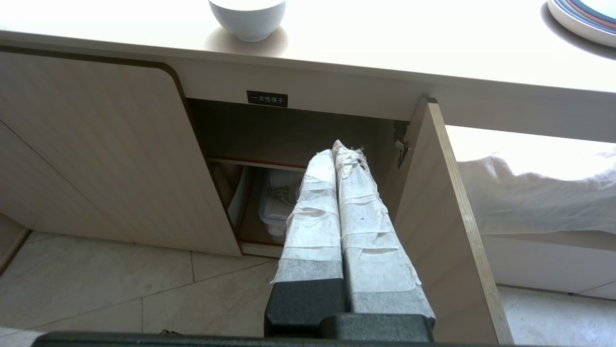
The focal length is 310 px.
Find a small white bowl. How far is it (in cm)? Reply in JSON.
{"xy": [248, 18], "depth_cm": 39.3}
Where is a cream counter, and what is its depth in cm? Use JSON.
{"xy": [385, 53], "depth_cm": 44.3}
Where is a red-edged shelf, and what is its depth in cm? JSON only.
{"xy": [255, 164], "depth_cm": 86.6}
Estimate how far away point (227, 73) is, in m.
0.470
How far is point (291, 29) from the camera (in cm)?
46.4
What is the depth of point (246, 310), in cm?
112.4
